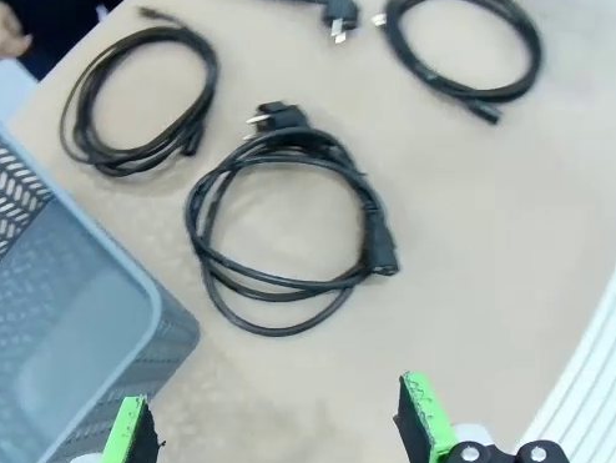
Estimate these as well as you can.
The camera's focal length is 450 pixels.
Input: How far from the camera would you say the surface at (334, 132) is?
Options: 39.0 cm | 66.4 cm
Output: 39.0 cm
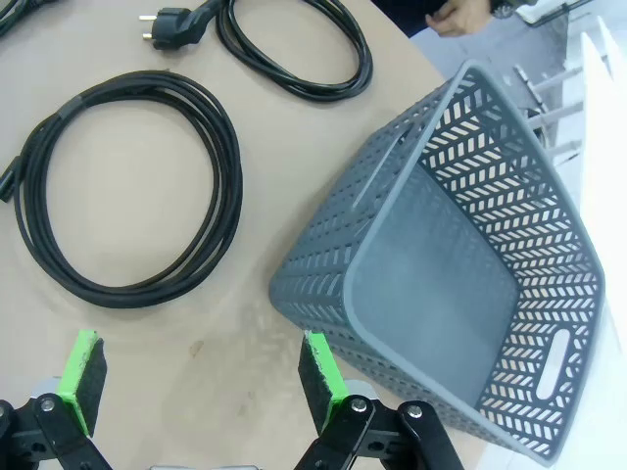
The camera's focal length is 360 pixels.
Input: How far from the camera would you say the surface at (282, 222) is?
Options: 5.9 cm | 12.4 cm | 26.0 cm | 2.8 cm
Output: 26.0 cm
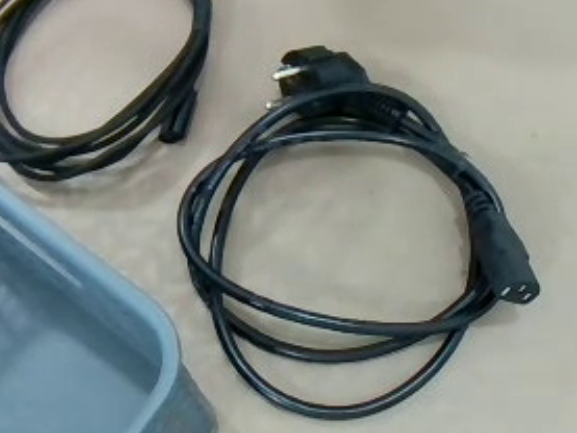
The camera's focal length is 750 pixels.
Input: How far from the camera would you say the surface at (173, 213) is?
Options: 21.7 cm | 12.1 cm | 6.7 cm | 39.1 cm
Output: 39.1 cm
